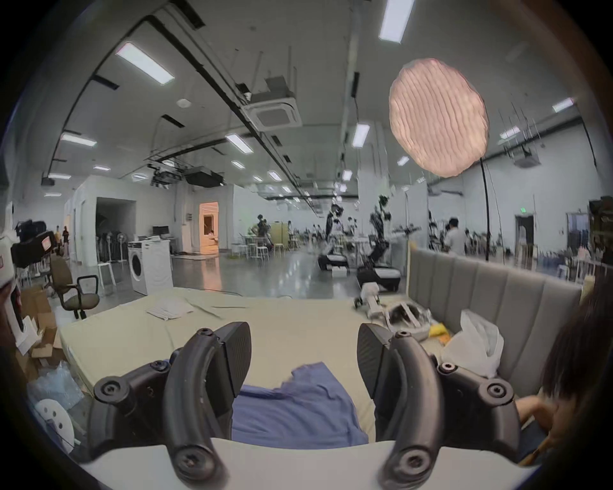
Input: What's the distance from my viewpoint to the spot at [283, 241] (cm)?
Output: Approx. 777.7 centimeters
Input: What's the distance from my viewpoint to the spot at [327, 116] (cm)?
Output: Approx. 553.5 centimeters
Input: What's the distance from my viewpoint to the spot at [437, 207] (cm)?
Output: Approx. 838.1 centimeters
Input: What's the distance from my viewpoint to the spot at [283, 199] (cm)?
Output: Approx. 820.9 centimeters
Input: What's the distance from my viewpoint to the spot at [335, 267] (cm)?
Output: Approx. 384.9 centimeters
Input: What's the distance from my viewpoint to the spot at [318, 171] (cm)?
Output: Approx. 848.4 centimeters
